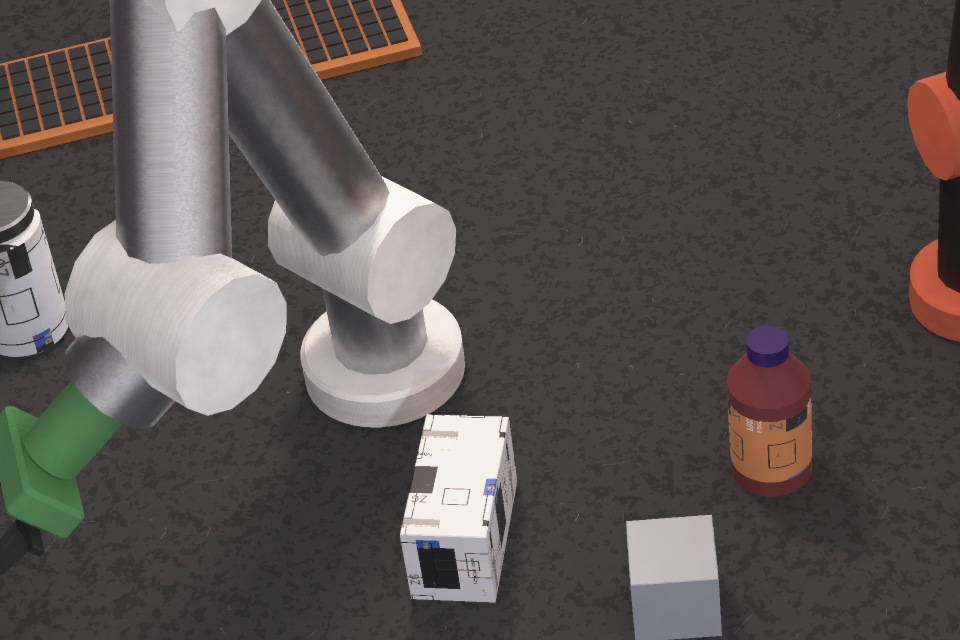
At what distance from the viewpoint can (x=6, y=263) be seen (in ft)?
6.52

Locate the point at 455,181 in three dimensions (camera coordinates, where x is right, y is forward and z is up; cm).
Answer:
(-2.1, 217.1, 11.9)

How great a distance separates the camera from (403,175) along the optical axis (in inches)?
86.01

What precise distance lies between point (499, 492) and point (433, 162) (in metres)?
0.46

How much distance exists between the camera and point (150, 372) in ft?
5.18

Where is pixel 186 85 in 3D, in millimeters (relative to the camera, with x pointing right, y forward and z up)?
(-185, 1587, 148)

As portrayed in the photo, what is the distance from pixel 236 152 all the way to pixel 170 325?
2.268 feet

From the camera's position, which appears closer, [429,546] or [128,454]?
[429,546]

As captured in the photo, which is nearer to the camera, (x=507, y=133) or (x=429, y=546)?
(x=429, y=546)

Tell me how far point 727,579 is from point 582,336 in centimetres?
28.4

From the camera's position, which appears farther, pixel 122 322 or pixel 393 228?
pixel 393 228

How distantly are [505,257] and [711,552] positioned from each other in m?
0.43

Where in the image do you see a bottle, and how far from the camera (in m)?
(770, 416), 1.806 m

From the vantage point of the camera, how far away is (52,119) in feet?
7.44

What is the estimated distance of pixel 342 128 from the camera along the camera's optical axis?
1.79 metres

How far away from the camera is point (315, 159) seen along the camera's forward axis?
1769 millimetres

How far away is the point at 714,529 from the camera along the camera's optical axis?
184.4cm

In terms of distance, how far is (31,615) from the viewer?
6.069ft
